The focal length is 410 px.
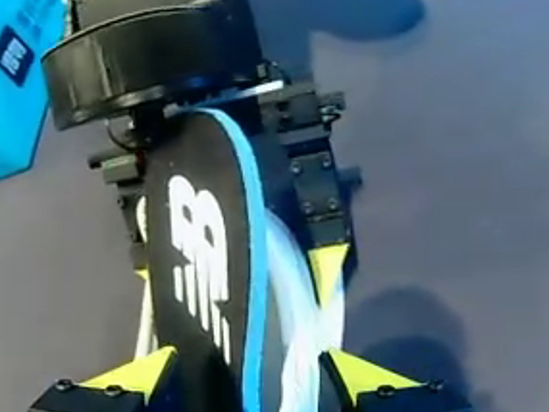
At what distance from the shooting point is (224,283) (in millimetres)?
127

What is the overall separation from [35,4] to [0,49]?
0.096m

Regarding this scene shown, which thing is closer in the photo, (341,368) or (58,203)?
(341,368)

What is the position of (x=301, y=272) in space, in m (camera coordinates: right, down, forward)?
(0.011, 0.028, 0.170)

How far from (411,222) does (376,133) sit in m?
0.070

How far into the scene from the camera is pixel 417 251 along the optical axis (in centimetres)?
23.5

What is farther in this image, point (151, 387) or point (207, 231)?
point (207, 231)

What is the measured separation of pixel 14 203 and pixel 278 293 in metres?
0.328

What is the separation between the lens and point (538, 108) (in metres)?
0.248

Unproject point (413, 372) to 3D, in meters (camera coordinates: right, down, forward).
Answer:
(0.078, 0.093, 0.206)

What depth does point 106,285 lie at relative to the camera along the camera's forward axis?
11.13 inches

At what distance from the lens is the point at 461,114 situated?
0.865ft

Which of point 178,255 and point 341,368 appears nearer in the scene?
point 341,368

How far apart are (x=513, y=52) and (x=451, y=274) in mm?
192

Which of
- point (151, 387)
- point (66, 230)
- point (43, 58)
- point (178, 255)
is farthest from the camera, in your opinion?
point (66, 230)

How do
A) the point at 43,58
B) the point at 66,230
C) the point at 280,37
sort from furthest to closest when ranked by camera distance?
the point at 280,37, the point at 66,230, the point at 43,58

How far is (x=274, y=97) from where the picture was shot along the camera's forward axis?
0.550 feet

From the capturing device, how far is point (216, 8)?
0.457 ft

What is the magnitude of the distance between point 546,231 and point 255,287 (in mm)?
200

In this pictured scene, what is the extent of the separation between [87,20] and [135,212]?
10.3cm

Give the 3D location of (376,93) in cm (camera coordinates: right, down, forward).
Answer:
(7.7, -8.3, 29.0)

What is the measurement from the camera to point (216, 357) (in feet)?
0.417

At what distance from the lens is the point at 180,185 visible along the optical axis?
0.148 m
